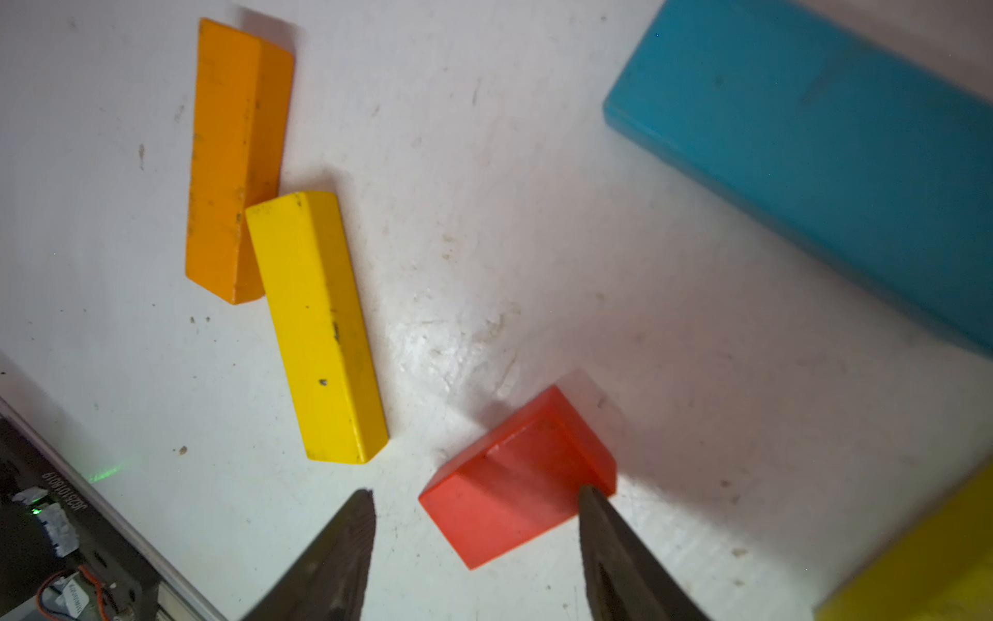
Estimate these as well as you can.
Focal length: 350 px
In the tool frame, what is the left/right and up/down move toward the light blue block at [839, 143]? 6.8 centimeters right, 8.5 centimeters up
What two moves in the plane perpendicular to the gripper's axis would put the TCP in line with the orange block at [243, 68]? 7.8 centimeters left, 10.3 centimeters up
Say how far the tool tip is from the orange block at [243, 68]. 14.6 centimeters
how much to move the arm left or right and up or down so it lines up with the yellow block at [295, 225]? 6.3 centimeters left, 6.0 centimeters up
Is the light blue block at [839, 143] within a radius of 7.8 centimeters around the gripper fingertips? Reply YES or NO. NO
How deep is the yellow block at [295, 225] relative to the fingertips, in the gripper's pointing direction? 5.0 centimeters
